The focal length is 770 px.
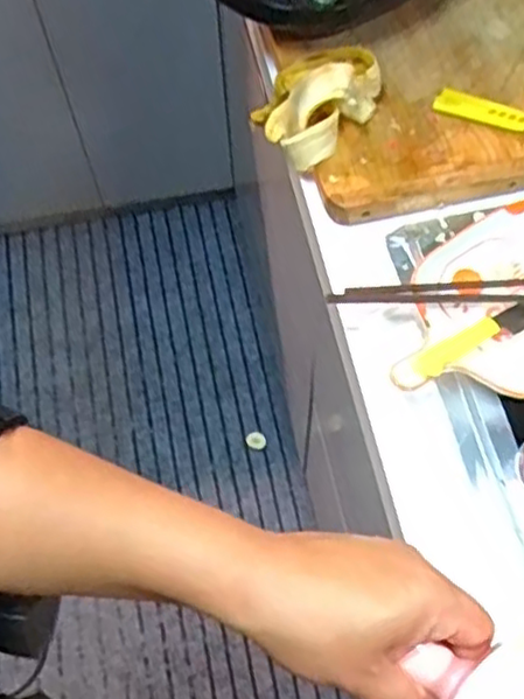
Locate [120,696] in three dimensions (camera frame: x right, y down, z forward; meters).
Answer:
(-0.233, 0.574, 1.276)

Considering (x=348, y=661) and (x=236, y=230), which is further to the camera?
(x=236, y=230)

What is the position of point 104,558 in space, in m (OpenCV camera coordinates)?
(-0.063, 0.084, 0.312)

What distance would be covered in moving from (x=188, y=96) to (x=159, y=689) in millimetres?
1095

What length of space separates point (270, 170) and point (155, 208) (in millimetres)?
305

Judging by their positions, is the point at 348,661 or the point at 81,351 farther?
the point at 81,351

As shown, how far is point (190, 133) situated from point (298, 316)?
0.446 m

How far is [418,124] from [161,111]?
3.035 ft

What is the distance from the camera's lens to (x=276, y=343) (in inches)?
59.77

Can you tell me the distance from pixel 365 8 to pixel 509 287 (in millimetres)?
313

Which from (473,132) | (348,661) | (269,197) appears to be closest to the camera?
(348,661)

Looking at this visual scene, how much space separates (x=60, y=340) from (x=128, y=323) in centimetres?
14.4

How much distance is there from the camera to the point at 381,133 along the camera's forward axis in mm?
732

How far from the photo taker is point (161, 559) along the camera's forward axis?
1.018 feet

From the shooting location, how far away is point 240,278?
5.267 ft

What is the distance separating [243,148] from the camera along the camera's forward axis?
1.618 meters

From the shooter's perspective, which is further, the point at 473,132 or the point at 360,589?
the point at 473,132

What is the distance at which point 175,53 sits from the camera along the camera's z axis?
146.1 centimetres

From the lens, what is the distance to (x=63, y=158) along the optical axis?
1641 millimetres

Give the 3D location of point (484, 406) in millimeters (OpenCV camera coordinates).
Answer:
(183, 47, 622)

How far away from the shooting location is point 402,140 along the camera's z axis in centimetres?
72.9

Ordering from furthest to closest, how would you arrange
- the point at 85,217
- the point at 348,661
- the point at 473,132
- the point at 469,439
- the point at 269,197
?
the point at 85,217 → the point at 269,197 → the point at 473,132 → the point at 469,439 → the point at 348,661

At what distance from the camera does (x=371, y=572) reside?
323 mm
